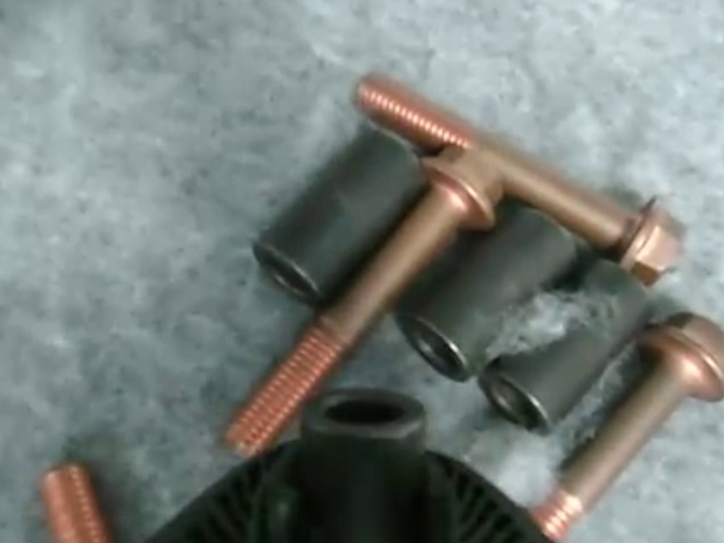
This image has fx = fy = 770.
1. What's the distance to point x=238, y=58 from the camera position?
About 174 millimetres
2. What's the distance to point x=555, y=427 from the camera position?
About 149 millimetres
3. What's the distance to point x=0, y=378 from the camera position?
About 146 millimetres
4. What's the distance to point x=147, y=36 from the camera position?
About 173 millimetres
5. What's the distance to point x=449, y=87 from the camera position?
About 178 millimetres
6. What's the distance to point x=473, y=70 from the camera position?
About 180 millimetres
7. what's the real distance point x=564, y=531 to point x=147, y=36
About 134 millimetres
